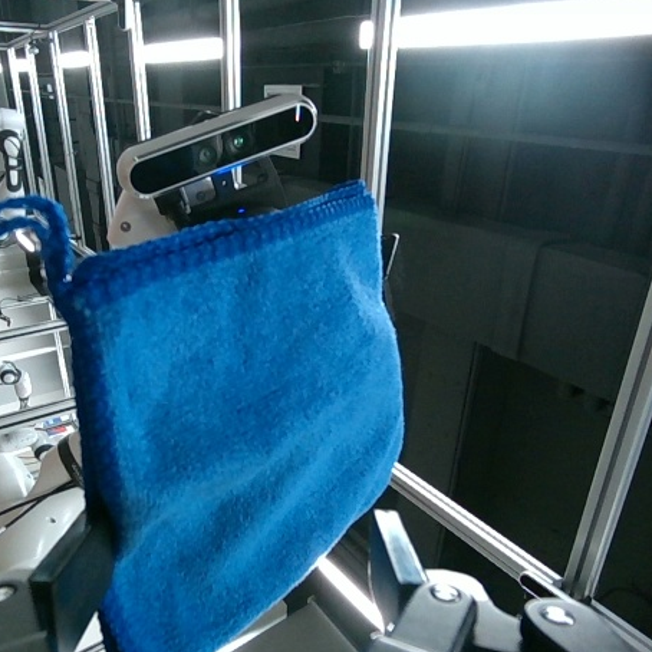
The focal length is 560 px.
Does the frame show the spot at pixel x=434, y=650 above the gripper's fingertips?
No.
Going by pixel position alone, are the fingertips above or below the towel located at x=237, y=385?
Below.
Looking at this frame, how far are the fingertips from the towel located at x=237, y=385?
2.0 in.
